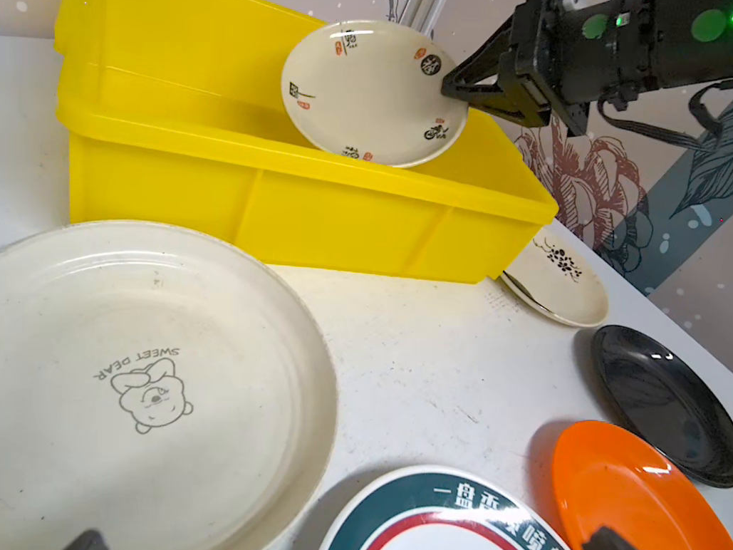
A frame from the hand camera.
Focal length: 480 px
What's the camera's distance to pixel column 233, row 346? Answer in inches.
approximately 11.8 inches
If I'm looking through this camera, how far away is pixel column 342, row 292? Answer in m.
approximately 0.377 meters
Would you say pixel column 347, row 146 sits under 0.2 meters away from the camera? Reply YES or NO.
NO
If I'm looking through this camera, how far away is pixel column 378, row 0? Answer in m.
approximately 0.719 meters
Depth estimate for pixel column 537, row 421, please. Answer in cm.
approximately 37.4 centimeters
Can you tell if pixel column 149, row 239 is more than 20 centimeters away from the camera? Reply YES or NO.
YES
